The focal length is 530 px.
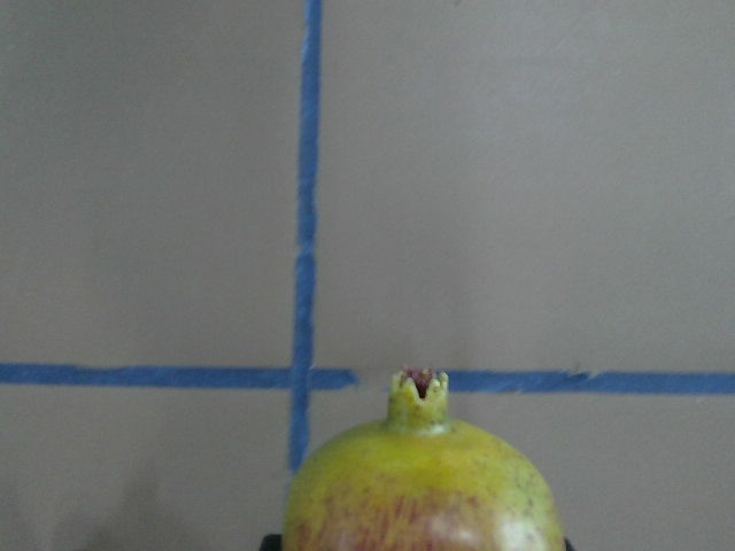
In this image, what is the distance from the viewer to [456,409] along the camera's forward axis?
250 mm

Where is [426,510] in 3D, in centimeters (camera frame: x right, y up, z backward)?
(1.6, -6.6, -14.9)

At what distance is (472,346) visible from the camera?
0.253 metres

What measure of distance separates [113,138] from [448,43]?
7.05 inches

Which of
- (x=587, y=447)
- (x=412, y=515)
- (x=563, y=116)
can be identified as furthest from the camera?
(x=563, y=116)

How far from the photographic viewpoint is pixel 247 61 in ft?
0.903

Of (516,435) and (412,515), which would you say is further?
(516,435)

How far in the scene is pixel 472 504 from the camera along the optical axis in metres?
0.150

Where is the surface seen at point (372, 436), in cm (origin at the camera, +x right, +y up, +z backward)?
(0.1, -5.3, -17.4)

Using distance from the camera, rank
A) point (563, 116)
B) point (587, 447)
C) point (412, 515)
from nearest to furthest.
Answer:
point (412, 515) < point (587, 447) < point (563, 116)

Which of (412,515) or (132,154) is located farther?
(132,154)

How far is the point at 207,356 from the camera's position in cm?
25.7

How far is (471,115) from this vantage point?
0.267 meters

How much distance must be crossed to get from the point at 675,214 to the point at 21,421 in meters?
0.334

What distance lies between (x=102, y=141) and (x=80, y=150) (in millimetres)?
12

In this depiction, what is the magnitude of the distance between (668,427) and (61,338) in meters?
0.294

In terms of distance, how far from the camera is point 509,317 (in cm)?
25.4

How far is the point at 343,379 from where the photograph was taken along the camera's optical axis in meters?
0.253

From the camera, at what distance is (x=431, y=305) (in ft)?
0.839

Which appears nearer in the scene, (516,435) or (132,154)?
(516,435)

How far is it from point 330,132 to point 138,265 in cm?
11.7

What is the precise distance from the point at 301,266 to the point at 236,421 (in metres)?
0.080

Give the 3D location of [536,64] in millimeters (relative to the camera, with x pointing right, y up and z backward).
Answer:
(85, 106, -269)
